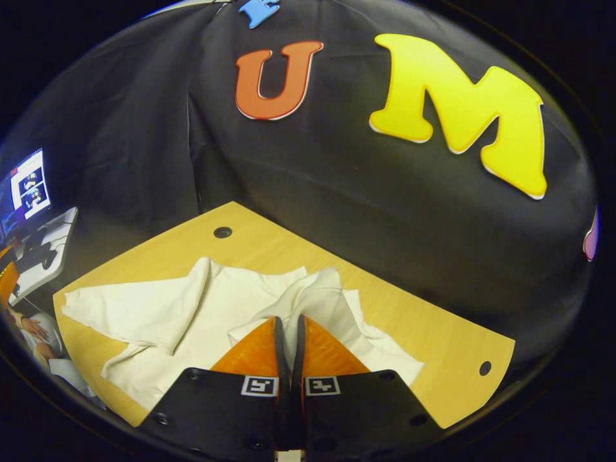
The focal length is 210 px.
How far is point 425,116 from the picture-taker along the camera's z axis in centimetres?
26.5

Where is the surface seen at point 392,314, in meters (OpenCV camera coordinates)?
(0.183, 0.196, 0.379)

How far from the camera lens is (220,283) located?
39.0 cm

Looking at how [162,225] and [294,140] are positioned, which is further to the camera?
[162,225]

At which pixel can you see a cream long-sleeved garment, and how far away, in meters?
(212, 314), 0.317 meters

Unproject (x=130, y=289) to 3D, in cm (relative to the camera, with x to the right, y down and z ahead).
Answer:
(-40.4, 15.1, 32.4)

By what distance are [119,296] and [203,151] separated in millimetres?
674

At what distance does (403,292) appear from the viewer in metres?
0.44

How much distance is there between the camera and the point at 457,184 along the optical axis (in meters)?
0.29

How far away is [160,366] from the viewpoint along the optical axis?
0.645ft

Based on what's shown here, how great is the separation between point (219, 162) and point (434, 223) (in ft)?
2.32

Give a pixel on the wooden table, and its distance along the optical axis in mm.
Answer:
(263, 247), 525 mm

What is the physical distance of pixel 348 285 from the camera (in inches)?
17.43

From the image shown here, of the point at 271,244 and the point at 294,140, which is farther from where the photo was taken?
the point at 271,244

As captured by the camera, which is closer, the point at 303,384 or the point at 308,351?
the point at 303,384

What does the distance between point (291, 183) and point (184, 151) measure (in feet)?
1.89

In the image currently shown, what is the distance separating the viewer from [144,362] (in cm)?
19.3

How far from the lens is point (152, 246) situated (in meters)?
0.47

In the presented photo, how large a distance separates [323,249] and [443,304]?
1.203ft
